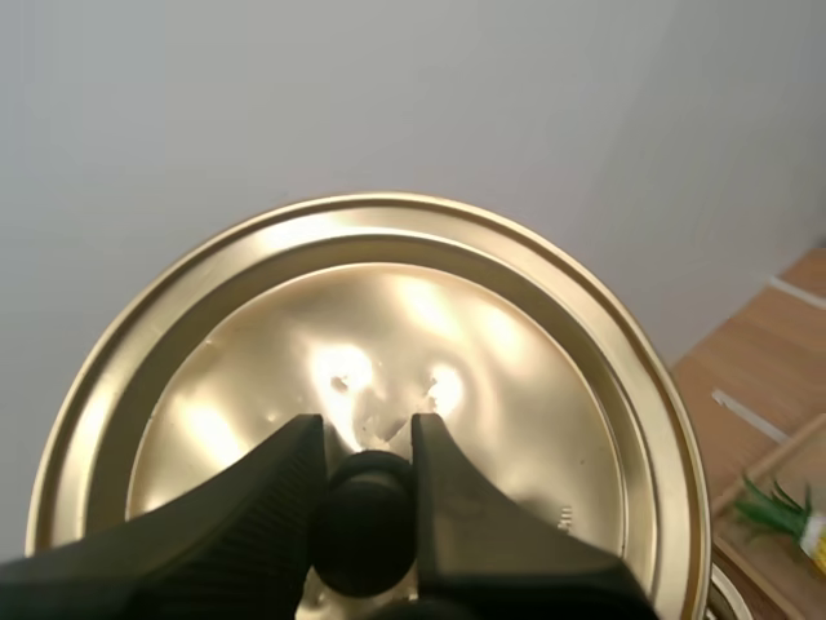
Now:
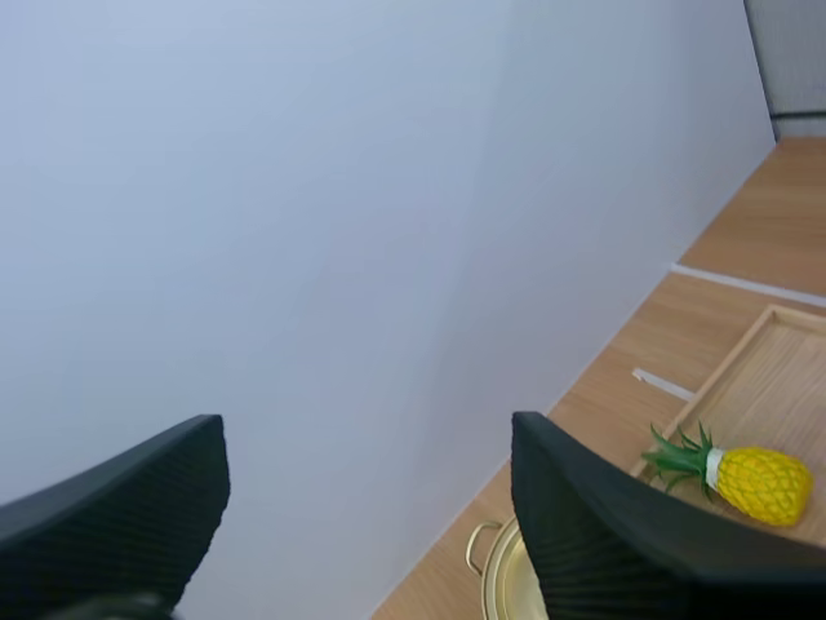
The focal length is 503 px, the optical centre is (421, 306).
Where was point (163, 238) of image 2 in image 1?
[249, 203]
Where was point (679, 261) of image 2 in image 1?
[779, 275]
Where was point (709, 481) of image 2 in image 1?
[804, 545]
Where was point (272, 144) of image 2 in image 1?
[392, 99]
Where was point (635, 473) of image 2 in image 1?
[712, 508]
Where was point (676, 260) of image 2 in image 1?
[777, 273]
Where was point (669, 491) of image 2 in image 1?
[747, 540]
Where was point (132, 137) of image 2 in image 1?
[229, 74]
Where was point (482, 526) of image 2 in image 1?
hidden
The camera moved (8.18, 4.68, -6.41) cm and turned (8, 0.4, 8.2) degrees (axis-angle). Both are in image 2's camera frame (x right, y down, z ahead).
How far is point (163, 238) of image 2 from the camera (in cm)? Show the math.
In image 1: (249, 203)
Lens distortion: small
With the camera's turn undone = (249, 203) rotated by (-8, -0.4, -8.2) degrees = (240, 300)
Disparity in x = 240 - 163 = 77 px
Pixels from centre = 240 - 421 = -181 px
Depth = (focal length · move right - pixels from centre · move ahead) / disparity = (503 · 8.18 - (-181) · (-6.41)) / 77 = (4114.54 - 1160.21) / 77 = 2954.33 / 77 = 38.4 cm
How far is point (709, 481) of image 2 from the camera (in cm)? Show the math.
In image 1: (804, 545)
Lens distortion: small
With the camera's turn undone = (804, 545) rotated by (-8, -0.4, -8.2) degrees = (863, 573)
Disparity in x = 863 - 709 = 154 px
Pixels from centre = 863 - 421 = 442 px
Depth = (focal length · move right - pixels from centre · move ahead) / disparity = (503 · 8.18 - 442 · (-6.41)) / 154 = (4114.54 - (-2833.22)) / 154 = 6947.76 / 154 = 45.1 cm
